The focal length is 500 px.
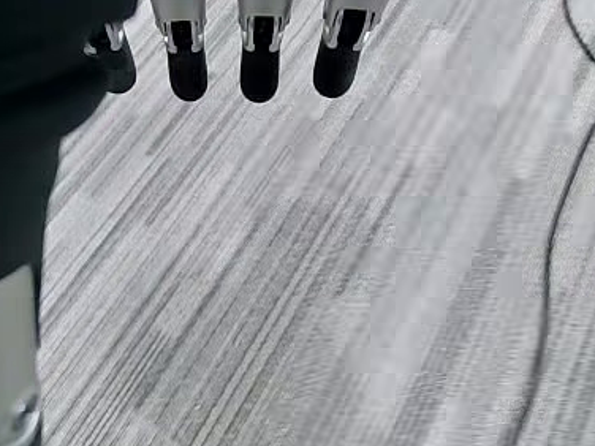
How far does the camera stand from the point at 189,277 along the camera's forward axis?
0.602 meters

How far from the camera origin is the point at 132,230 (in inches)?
24.62

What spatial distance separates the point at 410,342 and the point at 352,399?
3.49 inches

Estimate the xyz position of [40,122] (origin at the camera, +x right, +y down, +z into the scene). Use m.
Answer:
(-0.032, -0.012, 0.058)

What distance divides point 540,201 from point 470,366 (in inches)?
8.59

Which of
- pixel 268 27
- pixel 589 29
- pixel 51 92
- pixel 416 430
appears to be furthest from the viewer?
pixel 589 29

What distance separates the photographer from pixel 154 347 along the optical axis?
0.571 meters

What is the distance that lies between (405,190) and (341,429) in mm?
288

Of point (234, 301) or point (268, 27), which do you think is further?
point (234, 301)

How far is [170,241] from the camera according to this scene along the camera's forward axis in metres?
0.619

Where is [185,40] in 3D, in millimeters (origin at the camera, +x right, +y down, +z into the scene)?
(-38, -63, 166)

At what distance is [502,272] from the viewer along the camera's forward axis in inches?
23.94

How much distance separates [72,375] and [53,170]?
573mm

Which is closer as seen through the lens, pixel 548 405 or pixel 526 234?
pixel 548 405

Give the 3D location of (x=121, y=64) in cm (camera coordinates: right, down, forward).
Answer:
(-7.0, -6.4, 18.9)

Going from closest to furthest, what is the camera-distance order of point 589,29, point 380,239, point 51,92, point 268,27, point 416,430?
point 51,92 < point 268,27 < point 416,430 < point 380,239 < point 589,29

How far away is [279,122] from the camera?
0.683 metres

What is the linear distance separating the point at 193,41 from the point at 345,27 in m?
0.053

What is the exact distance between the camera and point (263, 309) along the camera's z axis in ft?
1.930

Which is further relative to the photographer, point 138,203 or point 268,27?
point 138,203

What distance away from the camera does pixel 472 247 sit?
61.9 centimetres

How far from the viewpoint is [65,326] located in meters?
0.580

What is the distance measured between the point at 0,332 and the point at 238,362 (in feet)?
1.708
